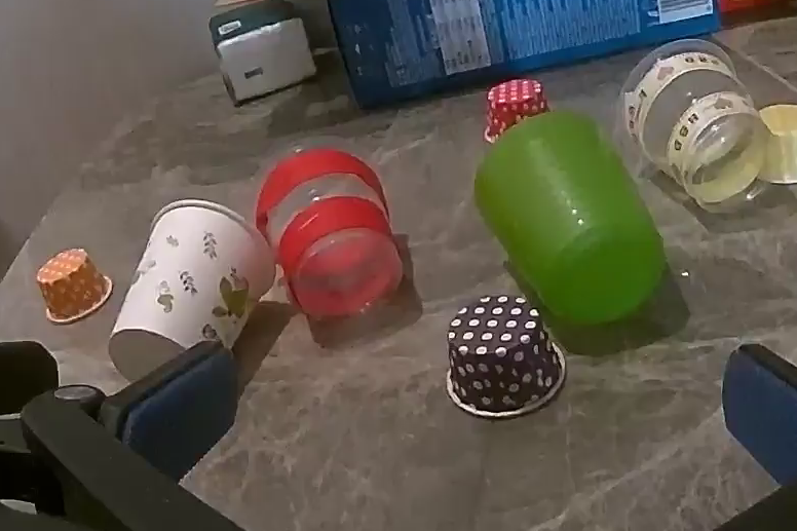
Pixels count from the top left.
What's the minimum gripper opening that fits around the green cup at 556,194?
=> Probably around 2.4 in.
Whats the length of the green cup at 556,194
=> Roughly 3.9 in at its longest.
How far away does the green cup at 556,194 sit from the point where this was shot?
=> 12.6 in, roughly.
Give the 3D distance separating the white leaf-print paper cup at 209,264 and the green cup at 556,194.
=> That's roughly 6.4 in.
